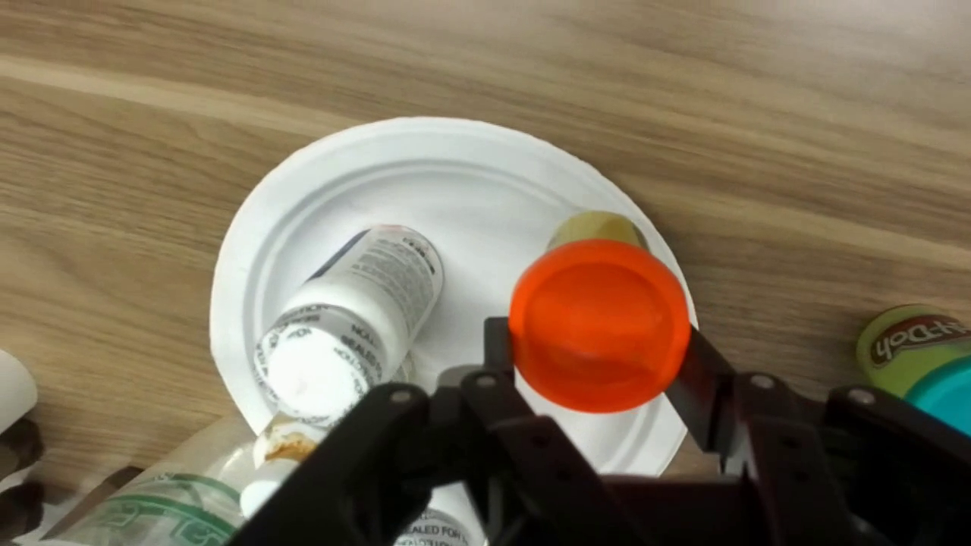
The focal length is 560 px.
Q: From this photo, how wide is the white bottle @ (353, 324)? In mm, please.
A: 44 mm
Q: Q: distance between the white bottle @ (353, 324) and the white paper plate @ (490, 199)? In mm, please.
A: 82 mm
